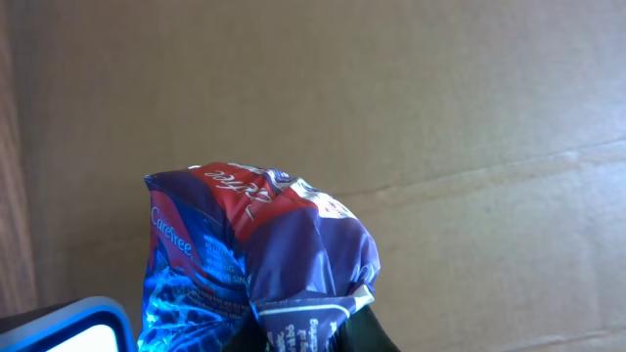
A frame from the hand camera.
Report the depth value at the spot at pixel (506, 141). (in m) The depth is 0.272 meters.
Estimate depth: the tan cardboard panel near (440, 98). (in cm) Roughly 27.5 centimeters.
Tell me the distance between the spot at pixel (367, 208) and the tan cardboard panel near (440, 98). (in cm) I get 11.7 centimeters.
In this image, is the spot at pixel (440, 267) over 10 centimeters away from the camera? yes
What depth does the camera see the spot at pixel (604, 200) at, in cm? 26.8 centimeters, roughly.
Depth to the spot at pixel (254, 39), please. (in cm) The depth is 27.6 centimeters.
